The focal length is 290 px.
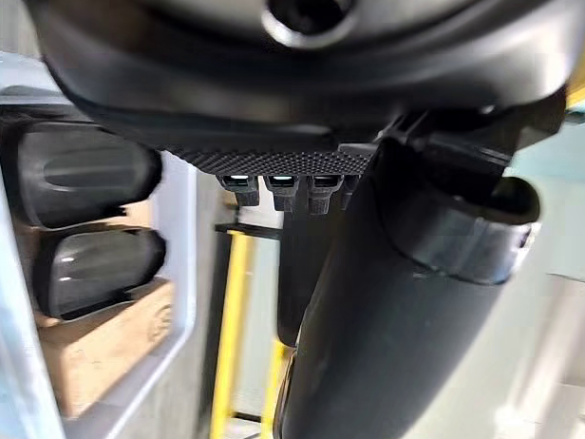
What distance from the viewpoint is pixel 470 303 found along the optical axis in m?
0.059

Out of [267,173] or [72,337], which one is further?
[72,337]

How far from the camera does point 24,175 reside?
1.211 ft

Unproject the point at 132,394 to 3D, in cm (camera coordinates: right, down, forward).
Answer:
(-30.0, 32.9, 53.5)

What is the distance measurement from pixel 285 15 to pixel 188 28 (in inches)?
0.55

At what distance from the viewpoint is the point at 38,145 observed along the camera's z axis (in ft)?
1.233

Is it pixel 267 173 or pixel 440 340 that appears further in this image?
pixel 267 173

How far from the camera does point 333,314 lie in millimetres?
71

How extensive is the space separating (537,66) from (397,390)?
0.239 feet

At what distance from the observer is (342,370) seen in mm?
73

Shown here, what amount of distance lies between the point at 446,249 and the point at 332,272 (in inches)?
1.07

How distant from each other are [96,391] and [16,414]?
154 mm

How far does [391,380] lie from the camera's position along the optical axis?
0.228ft

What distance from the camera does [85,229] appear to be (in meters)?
0.469

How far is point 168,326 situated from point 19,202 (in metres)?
0.419

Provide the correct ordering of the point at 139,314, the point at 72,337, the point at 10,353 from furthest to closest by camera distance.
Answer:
the point at 139,314 > the point at 72,337 > the point at 10,353

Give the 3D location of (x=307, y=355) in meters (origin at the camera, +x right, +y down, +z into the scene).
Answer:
(0.004, 0.040, 0.082)

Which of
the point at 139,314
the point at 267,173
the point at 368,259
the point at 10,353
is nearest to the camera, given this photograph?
the point at 368,259

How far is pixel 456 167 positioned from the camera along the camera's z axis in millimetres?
51

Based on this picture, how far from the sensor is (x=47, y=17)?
4.4 cm

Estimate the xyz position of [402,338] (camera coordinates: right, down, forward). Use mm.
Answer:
(25, 28, 64)

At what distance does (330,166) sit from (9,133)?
0.455 meters

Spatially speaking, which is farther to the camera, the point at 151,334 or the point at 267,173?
the point at 151,334
